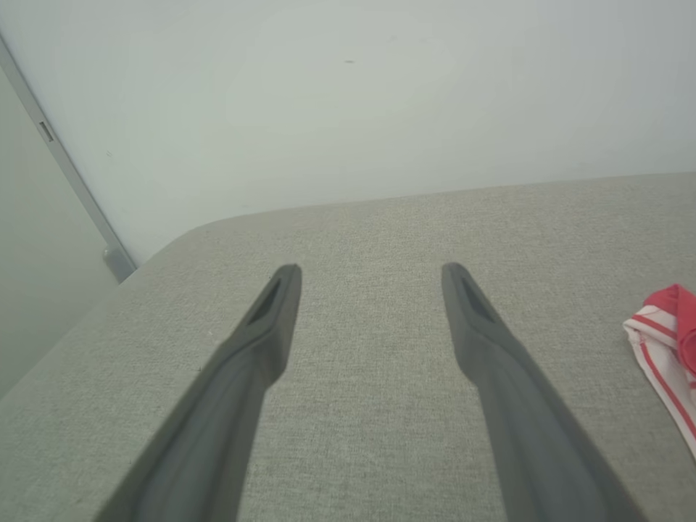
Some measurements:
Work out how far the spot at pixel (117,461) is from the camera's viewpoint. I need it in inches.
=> 9.1
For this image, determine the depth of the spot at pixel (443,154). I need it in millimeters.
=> 606
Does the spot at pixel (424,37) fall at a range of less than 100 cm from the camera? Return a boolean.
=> true
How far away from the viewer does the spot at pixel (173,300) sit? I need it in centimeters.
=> 36.8
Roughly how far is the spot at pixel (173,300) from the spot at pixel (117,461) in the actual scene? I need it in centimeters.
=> 16.5
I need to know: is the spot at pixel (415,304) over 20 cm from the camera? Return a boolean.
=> true
